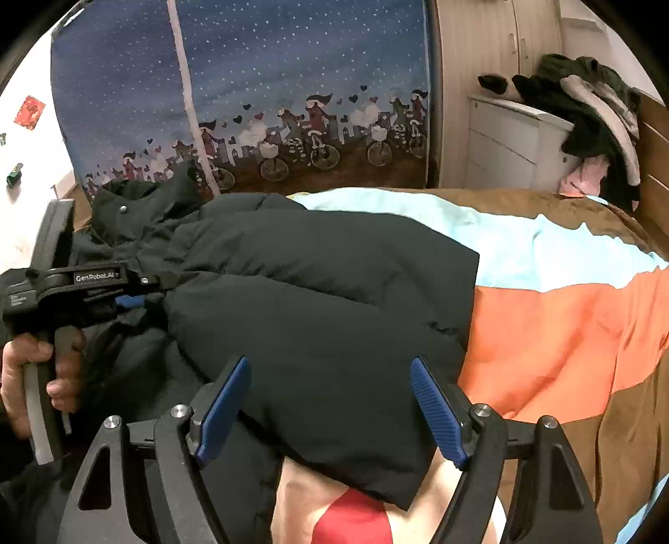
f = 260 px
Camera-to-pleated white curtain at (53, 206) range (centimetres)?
not in this picture
please estimate depth for the blue curtain at (292, 104)
Report lengths in centimetres.
62.3 cm
Find any jacket. Give the pixel, then the depth in centimetres.
(313, 293), 17.1 cm
